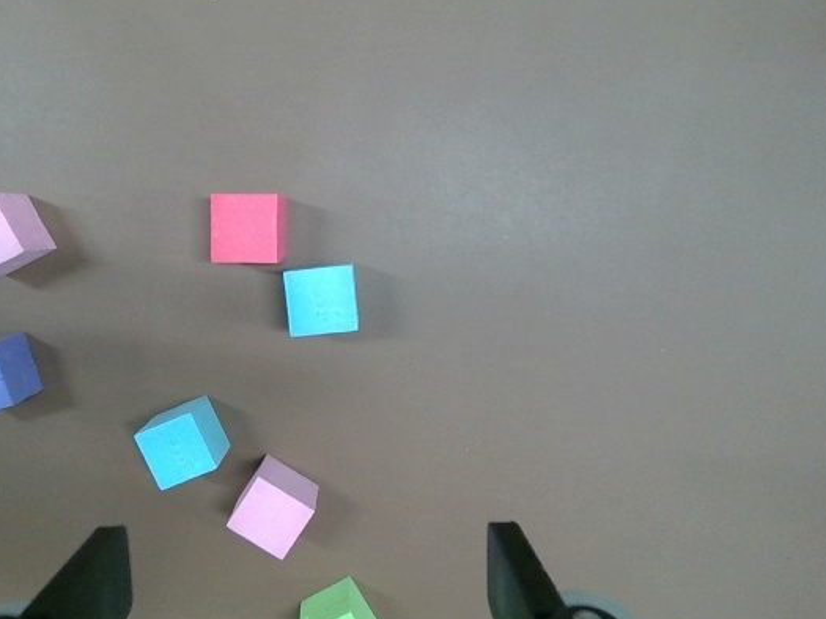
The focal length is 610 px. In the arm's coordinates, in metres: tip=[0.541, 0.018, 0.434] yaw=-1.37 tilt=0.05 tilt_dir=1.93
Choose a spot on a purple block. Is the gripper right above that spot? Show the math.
Purple block: at (277, 503)
Going straight down, the gripper lands at: (352, 324)
Offset right in the image ~ -0.073 m
Offset up in the image ~ -0.169 m
Image right, in the arm's axes = (cos(yaw), sin(yaw)) = (cos(-1.37), sin(-1.37)) = (0.199, -0.980)
Image up, in the arm's axes = (-sin(yaw), cos(yaw)) = (0.980, 0.199)
Move = offset right * image right + offset up * image up = -0.073 * (0.199, -0.980) + (-0.169) * (0.980, 0.199) = (-0.180, 0.038) m
Goal = tip + move = (0.541, 0.018) + (-0.180, 0.038) = (0.361, 0.056) m
Length of the move = sqrt((-0.180)**2 + 0.038**2) = 0.184 m
Lined up (within 0.02 m)? 0.184 >= 0.02, so no
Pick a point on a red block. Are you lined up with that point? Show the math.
Red block: at (246, 221)
Going straight down, the gripper lands at: (352, 324)
Offset right in the image ~ -0.091 m
Offset up in the image ~ 0.092 m
Image right, in the arm's axes = (cos(yaw), sin(yaw)) = (cos(-1.37), sin(-1.37)) = (0.199, -0.980)
Image up, in the arm's axes = (-sin(yaw), cos(yaw)) = (0.980, 0.199)
Move = offset right * image right + offset up * image up = -0.091 * (0.199, -0.980) + 0.092 * (0.980, 0.199) = (0.072, 0.107) m
Goal = tip + move = (0.541, 0.018) + (0.072, 0.107) = (0.613, 0.125) m
Length of the move = sqrt(0.072**2 + 0.107**2) = 0.129 m
Lined up (within 0.02 m)? 0.129 >= 0.02, so no
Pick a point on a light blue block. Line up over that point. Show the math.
Light blue block: at (323, 307)
Going straight down, the gripper lands at: (352, 324)
Offset right in the image ~ -0.025 m
Offset up in the image ~ 0.015 m
Image right, in the arm's axes = (cos(yaw), sin(yaw)) = (cos(-1.37), sin(-1.37)) = (0.199, -0.980)
Image up, in the arm's axes = (-sin(yaw), cos(yaw)) = (0.980, 0.199)
Move = offset right * image right + offset up * image up = -0.025 * (0.199, -0.980) + 0.015 * (0.980, 0.199) = (0.010, 0.027) m
Goal = tip + move = (0.541, 0.018) + (0.010, 0.027) = (0.551, 0.045) m
Length of the move = sqrt(0.010**2 + 0.027**2) = 0.029 m
Lined up before moving (within 0.02 m)? 0.029 >= 0.02, so no
